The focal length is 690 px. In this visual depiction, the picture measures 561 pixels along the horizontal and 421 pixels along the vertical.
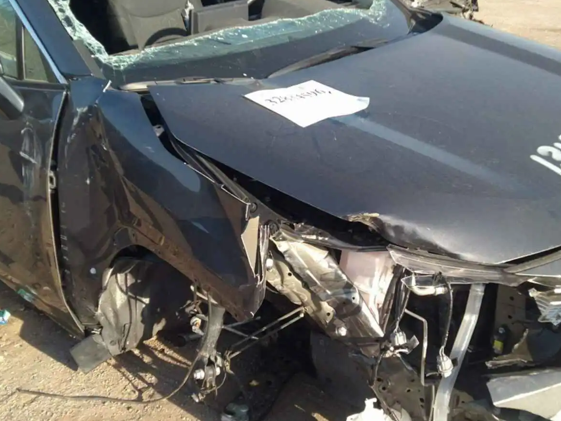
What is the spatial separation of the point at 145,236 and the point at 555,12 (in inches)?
620

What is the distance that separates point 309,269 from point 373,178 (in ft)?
1.01

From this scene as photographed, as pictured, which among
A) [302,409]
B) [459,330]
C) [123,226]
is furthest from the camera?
[302,409]

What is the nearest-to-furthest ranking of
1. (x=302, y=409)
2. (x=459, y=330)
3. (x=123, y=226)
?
(x=459, y=330) < (x=123, y=226) < (x=302, y=409)

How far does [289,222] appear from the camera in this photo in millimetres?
1866

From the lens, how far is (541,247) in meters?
1.72

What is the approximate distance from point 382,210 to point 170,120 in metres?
0.70

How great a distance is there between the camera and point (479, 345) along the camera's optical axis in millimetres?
1949

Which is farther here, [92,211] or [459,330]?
[92,211]

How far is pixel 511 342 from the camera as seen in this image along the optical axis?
1872 mm

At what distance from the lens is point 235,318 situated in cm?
210

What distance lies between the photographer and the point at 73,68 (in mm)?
2252

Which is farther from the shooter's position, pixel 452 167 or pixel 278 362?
pixel 278 362

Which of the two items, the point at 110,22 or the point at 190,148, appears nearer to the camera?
the point at 190,148

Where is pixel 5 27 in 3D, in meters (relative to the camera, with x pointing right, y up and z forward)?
(-0.94, 0.62, 2.43)

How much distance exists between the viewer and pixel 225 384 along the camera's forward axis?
2.78 m

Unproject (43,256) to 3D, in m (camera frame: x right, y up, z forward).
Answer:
(-0.83, -0.16, 2.46)

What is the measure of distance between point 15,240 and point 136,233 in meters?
0.68

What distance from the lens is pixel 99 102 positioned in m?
2.15

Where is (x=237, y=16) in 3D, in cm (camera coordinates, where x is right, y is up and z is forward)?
(-18, 83, 301)

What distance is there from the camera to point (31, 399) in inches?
109

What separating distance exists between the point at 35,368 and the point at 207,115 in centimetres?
155

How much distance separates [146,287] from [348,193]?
105cm
